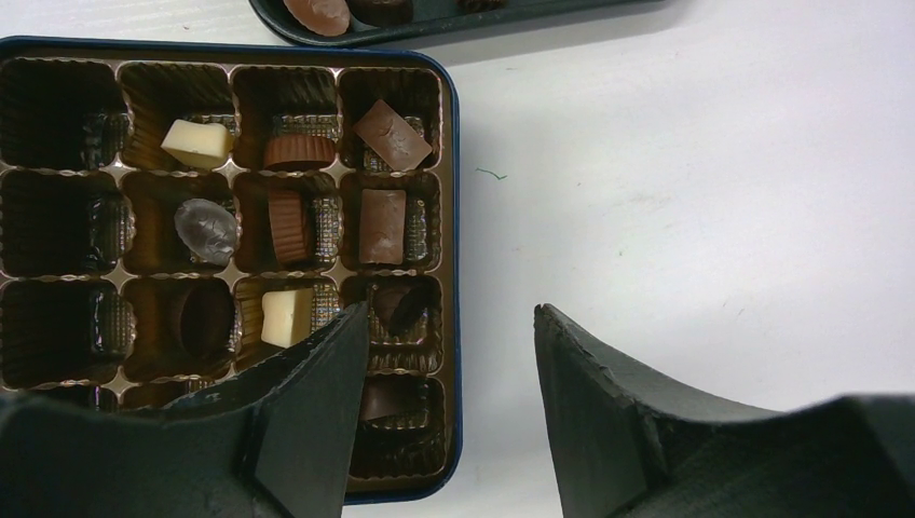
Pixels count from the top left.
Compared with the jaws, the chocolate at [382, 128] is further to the left in the image.
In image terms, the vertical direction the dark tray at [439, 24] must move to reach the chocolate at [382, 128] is down.
